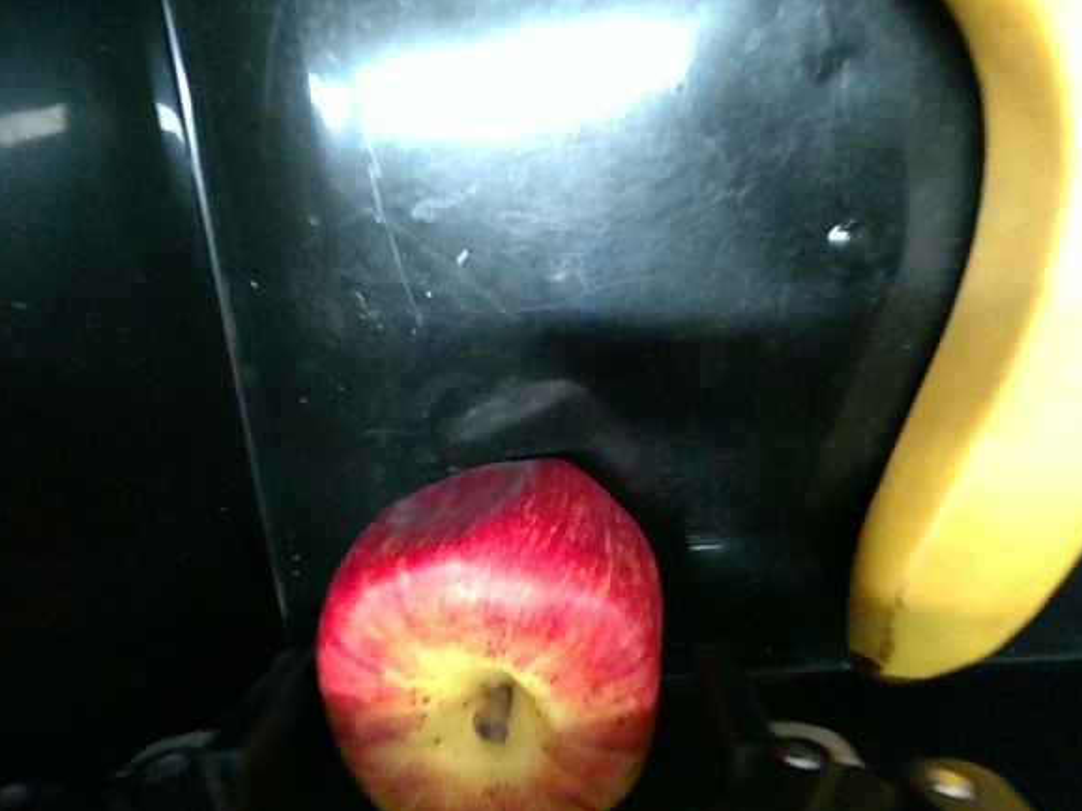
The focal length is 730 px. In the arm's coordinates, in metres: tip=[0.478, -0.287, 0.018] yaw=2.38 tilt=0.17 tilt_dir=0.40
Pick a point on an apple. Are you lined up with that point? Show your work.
Apple: at (489, 630)
Where the gripper would land: (510, 670)
Gap right in the picture ≈ 0.002 m
Gap up in the picture ≈ 0.035 m
Picture right, in the arm's axes = (cos(yaw), sin(yaw)) = (cos(2.38), sin(2.38)) = (-0.724, 0.690)
Picture up, in the arm's axes = (-sin(yaw), cos(yaw)) = (-0.690, -0.724)
Move = gap right × picture right + gap up × picture up = 0.002 × (-0.724, 0.690) + 0.035 × (-0.690, -0.724) = (-0.026, -0.024) m
Goal = tip + move = (0.478, -0.287) + (-0.026, -0.024) = (0.452, -0.311) m
Length of the move = √((-0.026)² + (-0.024)²) = 0.035 m
Lined up (within 0.02 m)? 0.035 ≥ 0.02, so no
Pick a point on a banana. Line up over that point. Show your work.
Banana: at (1023, 442)
Where the gripper would land: (510, 670)
Gap right in the picture ≈ 0.102 m
Gap up in the picture ≈ 0.056 m
Picture right, in the arm's axes = (cos(yaw), sin(yaw)) = (cos(2.38), sin(2.38)) = (-0.724, 0.690)
Picture up, in the arm's axes = (-sin(yaw), cos(yaw)) = (-0.690, -0.724)
Move = gap right × picture right + gap up × picture up = 0.102 × (-0.724, 0.690) + 0.056 × (-0.690, -0.724) = (-0.112, 0.030) m
Goal = tip + move = (0.478, -0.287) + (-0.112, 0.030) = (0.366, -0.257) m
Length of the move = √((-0.112)² + 0.030²) = 0.116 m
Lined up before moving (within 0.02 m)? 0.116 ≥ 0.02, so no
